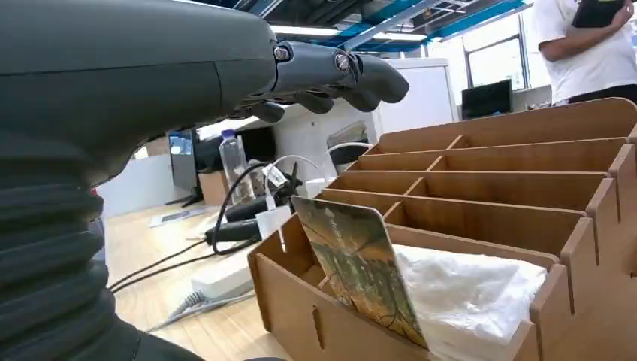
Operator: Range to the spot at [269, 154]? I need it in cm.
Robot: Close to 103.0 cm.
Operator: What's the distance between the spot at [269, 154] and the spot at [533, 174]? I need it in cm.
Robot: The distance is about 91.8 cm.
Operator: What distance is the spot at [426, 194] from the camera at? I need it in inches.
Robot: About 8.2 in from the camera.
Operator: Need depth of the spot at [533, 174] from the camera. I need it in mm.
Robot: 151 mm from the camera.
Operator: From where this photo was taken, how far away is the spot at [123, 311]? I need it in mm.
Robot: Roughly 355 mm from the viewpoint.
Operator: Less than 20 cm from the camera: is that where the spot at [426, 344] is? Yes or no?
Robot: yes
